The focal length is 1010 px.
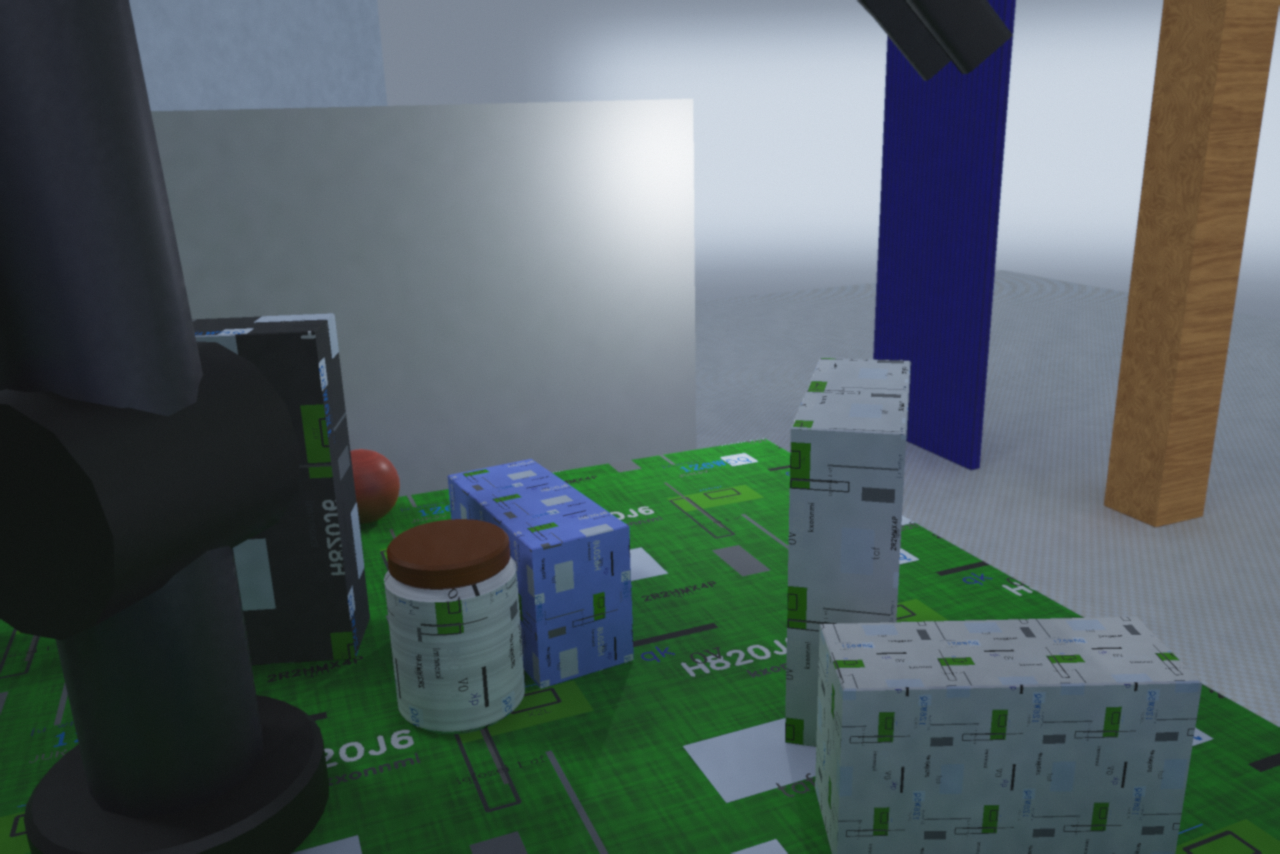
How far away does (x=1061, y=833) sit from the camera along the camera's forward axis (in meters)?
0.472

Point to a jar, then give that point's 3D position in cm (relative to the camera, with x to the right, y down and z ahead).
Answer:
(454,625), at (-10.4, 11.2, 56.7)

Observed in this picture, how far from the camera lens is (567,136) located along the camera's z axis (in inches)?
45.07

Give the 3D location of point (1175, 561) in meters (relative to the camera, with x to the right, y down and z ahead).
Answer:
(1.238, 0.311, 2.330)

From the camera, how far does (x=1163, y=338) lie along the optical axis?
241.4 centimetres

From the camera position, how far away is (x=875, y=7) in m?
0.320

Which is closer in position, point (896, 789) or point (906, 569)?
point (896, 789)

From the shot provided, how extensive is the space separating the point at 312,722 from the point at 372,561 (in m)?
0.287

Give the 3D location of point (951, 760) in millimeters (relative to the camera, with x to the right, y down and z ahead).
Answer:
(142, 152, 460)

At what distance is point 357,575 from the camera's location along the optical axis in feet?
2.291

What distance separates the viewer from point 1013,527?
254.2 centimetres

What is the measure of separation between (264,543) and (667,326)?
2.282 ft

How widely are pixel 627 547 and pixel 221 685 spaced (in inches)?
10.04

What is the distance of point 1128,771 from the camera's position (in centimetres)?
46.2

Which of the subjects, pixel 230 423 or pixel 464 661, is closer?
pixel 230 423

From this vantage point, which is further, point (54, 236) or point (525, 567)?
point (525, 567)

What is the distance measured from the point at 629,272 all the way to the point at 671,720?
715 mm

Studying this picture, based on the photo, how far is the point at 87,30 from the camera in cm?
39.5
